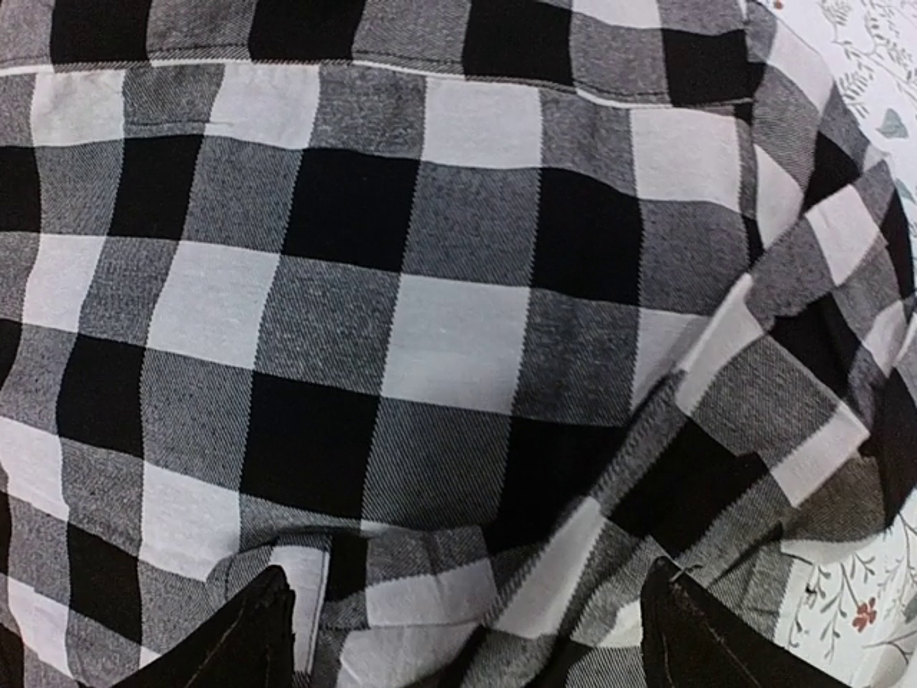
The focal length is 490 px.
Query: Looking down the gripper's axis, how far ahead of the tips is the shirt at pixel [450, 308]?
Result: 3.1 inches
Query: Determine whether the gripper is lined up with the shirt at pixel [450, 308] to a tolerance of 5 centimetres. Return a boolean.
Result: True
